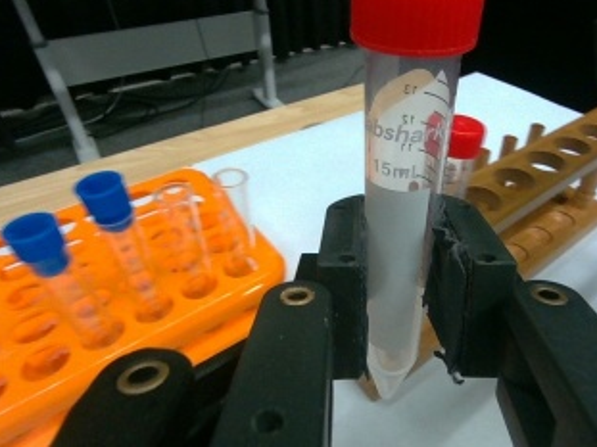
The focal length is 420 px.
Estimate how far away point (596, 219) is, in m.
0.31
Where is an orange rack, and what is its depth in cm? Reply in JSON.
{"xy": [23, 365], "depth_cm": 17.1}
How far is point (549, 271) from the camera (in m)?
0.29
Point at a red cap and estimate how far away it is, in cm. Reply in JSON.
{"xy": [411, 20], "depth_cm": 5.4}
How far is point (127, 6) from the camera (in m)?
1.64
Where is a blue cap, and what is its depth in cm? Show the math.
Location: (31, 235)
Edges: (23, 217), (52, 275)
Span in pixels = √((52 − 23)² + (275 − 217)²) = 65 px
True span ≈ 2.3 cm
Distance from the camera = focal length × true span / span in pixels = 420 × 2.3 / 65 = 14.9 cm
